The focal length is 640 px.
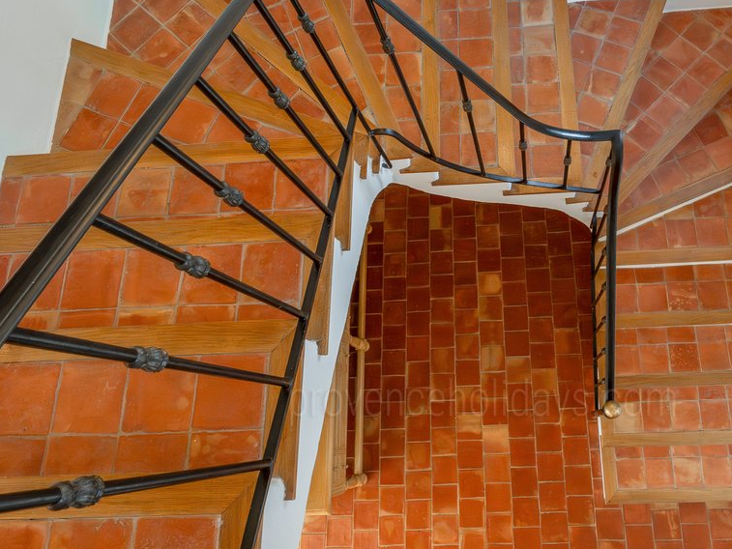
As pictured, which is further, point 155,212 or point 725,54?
point 725,54

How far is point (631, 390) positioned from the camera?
3.36 metres

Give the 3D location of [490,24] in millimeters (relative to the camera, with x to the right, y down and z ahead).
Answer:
(601, -1200, 2911)

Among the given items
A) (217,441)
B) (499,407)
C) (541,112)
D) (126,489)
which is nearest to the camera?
(126,489)

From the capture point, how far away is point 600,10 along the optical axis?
311cm

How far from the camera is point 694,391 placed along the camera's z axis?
3264mm

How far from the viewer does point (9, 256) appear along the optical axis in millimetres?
2099

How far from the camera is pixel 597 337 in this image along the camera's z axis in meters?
3.34

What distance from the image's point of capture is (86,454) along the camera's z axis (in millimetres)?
1725

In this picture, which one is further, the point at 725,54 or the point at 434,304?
the point at 434,304

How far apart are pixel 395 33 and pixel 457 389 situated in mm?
2397

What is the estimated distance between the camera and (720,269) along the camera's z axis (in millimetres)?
3204

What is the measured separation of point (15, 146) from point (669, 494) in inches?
130

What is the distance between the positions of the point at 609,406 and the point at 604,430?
469 mm

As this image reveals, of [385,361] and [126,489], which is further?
[385,361]

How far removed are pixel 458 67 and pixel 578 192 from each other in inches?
43.0

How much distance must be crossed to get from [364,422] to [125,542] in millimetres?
2983

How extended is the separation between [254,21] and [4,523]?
2.05 meters

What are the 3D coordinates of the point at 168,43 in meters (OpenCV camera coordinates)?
(-0.81, -0.99, 2.80)

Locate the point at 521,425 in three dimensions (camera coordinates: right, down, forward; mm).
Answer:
(1020, 951, 4178)

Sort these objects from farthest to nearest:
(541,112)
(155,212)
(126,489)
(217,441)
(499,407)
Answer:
(499,407), (541,112), (155,212), (217,441), (126,489)

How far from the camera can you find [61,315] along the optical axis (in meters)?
1.98

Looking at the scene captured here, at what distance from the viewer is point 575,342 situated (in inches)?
163
